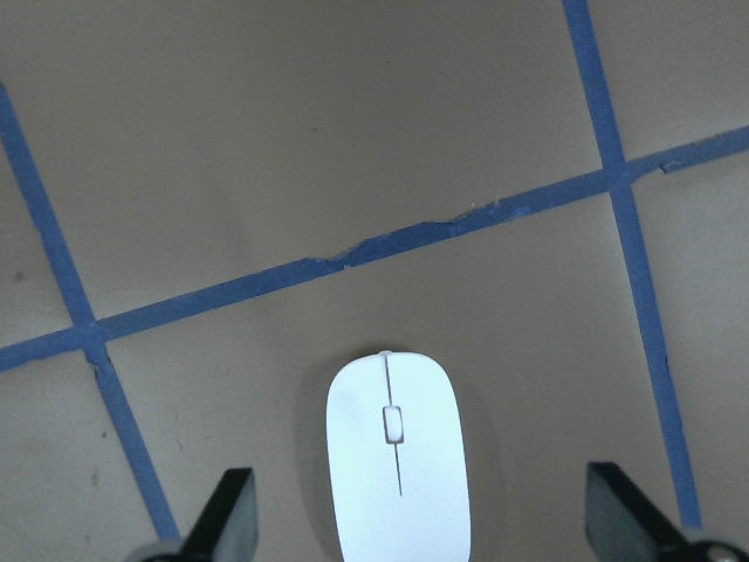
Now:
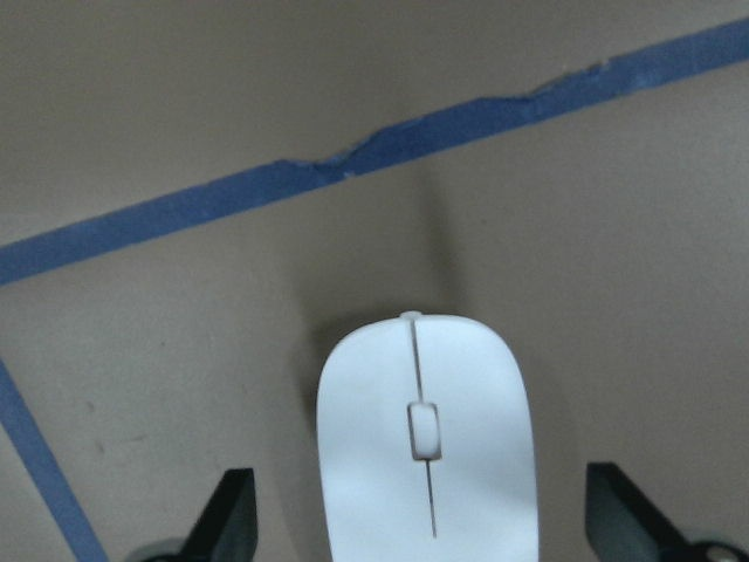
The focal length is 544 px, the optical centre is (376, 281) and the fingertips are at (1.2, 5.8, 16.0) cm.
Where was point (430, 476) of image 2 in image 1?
[397, 453]
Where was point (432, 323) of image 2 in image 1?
[398, 357]
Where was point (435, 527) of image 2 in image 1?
[401, 489]
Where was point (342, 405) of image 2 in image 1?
[341, 410]
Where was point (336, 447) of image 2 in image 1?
[338, 438]
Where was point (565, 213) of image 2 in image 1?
[479, 290]
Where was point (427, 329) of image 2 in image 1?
[395, 361]
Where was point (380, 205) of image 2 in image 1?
[366, 284]
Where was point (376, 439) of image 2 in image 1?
[362, 432]
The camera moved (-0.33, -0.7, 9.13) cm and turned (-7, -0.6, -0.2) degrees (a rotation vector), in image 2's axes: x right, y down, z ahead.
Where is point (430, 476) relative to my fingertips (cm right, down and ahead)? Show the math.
Same point in image 1: (397, 453)
Lens distortion: small
Without the rotation = (397, 453) rotated by (7, 0.6, 0.2) degrees = (402, 382)
Shift in y = 382 - 476 = -94 px
Pixels from centre = 382 - 281 = 101 px
Depth = (focal length × move down - pixels from centre × move ahead) / shift = (544 × (-0.7) - 101 × 9.13) / (-94) = (-380.8 - 922.13) / (-94) = -1302.93 / (-94) = 13.9 cm
Right of the camera = (x - centre x) × depth / focal length = (430 - 376) × 13.9 / 544 = 1.4 cm
Down from the camera = (y - centre y) × depth / focal length = (476 - 281) × 13.9 / 544 = 5.0 cm
Offset = (right, down, depth) - fingertips = (1.4, 5.0, 13.9) - (1.2, 5.8, 16.0) = (0.2, -0.8, -2.1) cm
Between the fingers? maybe
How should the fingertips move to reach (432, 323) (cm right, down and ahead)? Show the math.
Same point in image 1: (398, 357)
Lens distortion: small
Without the rotation = (398, 357) rotated by (7, 0.6, 0.2) degrees = (403, 290)
Shift in y = 290 - 323 = -33 px
Pixels from centre = 290 - 281 = 9 px
Depth = (focal length × move down - pixels from centre × move ahead) / shift = (544 × (-0.7) - 9 × 9.13) / (-33) = (-380.8 - 82.17) / (-33) = -462.97 / (-33) = 14.0 cm
Right of the camera = (x - centre x) × depth / focal length = (432 - 376) × 14.0 / 544 = 1.4 cm
Down from the camera = (y - centre y) × depth / focal length = (323 - 281) × 14.0 / 544 = 1.1 cm
Offset = (right, down, depth) - fingertips = (1.4, 1.1, 14.0) - (1.2, 5.8, 16.0) = (0.2, -4.7, -2.0) cm
Between the fingers? no
